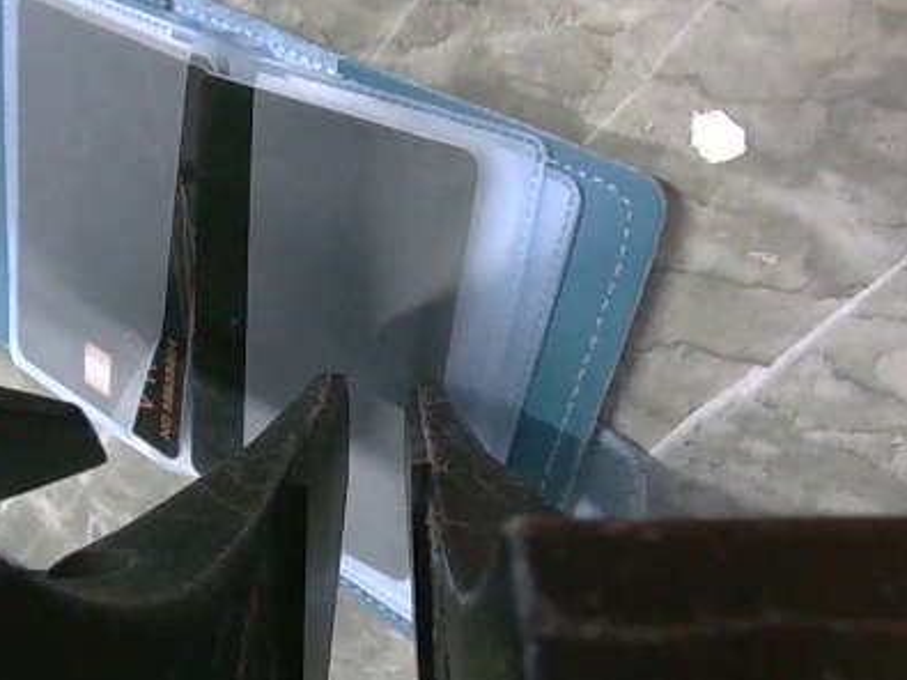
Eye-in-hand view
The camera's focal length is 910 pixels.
How distant is the grey card located at (361, 205) from the gripper fingertips, in inches?
1.2 inches

